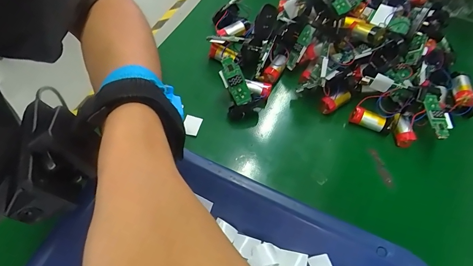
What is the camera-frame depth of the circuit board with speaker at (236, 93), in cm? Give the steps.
Edges: (228, 56), (239, 120)
Physical size across the line of sight ≈ 5.7 cm
Size in the image = √((239 − 228)² + (120 − 56)²) = 65 px
Focal length ≈ 310 px
Distance = focal length × physical size ÷ size in the image = 310 × 5.7 ÷ 65 = 27.2 cm
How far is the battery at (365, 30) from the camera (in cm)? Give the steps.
Edges: (341, 23), (383, 38)
Physical size across the line of sight ≈ 4.2 cm
Size in the image = √((383 − 341)² + (38 − 23)²) = 45 px
Distance = focal length × physical size ÷ size in the image = 310 × 4.2 ÷ 45 = 28.9 cm
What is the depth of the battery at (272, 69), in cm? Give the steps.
Edges: (284, 55), (264, 82)
Physical size across the line of sight ≈ 3.3 cm
Size in the image = √((284 − 264)² + (82 − 55)²) = 34 px
Distance = focal length × physical size ÷ size in the image = 310 × 3.3 ÷ 34 = 30.1 cm
